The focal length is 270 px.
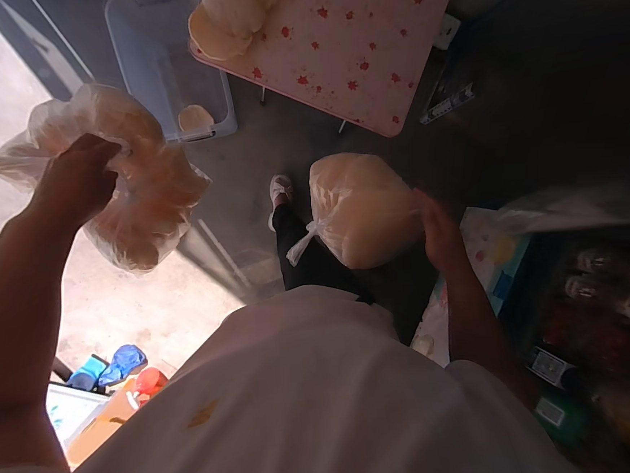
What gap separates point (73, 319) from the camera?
1.223m

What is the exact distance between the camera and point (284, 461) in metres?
0.183

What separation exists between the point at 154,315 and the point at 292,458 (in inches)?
53.06

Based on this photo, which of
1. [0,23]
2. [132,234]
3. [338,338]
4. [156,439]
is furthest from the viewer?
[0,23]

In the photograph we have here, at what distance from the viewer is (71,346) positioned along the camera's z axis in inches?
49.24

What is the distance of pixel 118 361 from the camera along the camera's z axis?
129.1 centimetres

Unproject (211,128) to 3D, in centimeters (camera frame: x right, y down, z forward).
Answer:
(-37.3, -39.0, 97.0)

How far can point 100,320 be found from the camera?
4.138 ft

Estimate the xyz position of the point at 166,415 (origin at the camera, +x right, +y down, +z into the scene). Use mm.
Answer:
(-128, 154, 231)

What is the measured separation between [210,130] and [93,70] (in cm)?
65.2

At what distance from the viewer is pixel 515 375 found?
0.376m

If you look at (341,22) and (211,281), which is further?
(211,281)

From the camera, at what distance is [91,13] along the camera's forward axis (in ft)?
3.571

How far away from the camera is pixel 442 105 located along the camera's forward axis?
1.108m

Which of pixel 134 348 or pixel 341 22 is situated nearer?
pixel 341 22

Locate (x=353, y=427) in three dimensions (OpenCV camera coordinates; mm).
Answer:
(28, 142, 200)

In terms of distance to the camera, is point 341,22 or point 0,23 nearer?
point 341,22

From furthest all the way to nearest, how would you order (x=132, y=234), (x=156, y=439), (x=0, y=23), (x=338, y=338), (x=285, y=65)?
1. (x=0, y=23)
2. (x=285, y=65)
3. (x=132, y=234)
4. (x=338, y=338)
5. (x=156, y=439)

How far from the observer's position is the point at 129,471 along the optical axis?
0.620 feet

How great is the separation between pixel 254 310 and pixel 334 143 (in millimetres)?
974

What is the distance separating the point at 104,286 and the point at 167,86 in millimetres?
928

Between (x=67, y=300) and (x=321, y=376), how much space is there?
4.800ft

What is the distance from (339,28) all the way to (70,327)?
1.611 m
